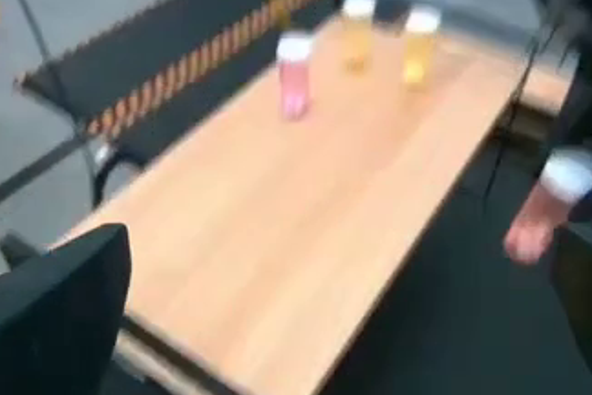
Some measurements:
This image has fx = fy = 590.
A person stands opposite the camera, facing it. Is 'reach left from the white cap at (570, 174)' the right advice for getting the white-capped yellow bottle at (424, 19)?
no
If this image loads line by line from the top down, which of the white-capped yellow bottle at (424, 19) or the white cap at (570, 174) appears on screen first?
the white-capped yellow bottle
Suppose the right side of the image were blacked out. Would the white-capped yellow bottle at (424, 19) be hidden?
yes
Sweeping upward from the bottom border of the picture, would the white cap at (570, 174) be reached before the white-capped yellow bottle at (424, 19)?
yes
